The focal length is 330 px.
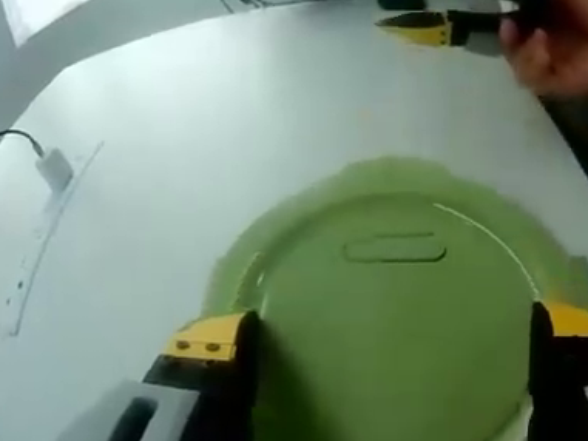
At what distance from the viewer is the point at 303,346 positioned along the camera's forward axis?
0.125 meters

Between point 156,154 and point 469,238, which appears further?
point 156,154

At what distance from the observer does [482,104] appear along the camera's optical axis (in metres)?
0.279

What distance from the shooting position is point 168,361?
0.295 feet

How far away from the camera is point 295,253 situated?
0.148 m

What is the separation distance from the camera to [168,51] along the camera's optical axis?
0.586 metres

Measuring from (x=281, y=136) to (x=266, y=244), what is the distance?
184mm

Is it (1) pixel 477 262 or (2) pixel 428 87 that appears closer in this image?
(1) pixel 477 262

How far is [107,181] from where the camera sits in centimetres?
34.2

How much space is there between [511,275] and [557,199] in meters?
0.145

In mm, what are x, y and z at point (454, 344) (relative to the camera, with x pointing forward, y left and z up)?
(108, -58, -50)

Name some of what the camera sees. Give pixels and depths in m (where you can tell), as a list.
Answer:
- white tabletop (189,136): 0.351 m
- white cable (56,168)
- round green lid (389,360): 0.113 m

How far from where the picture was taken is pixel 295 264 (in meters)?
0.145

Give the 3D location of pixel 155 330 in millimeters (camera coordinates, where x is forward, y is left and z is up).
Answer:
(216, 106, -80)

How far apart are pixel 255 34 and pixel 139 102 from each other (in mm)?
239

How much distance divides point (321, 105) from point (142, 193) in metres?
0.210

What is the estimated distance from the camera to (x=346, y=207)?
0.154 meters

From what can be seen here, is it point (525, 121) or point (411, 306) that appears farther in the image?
point (525, 121)
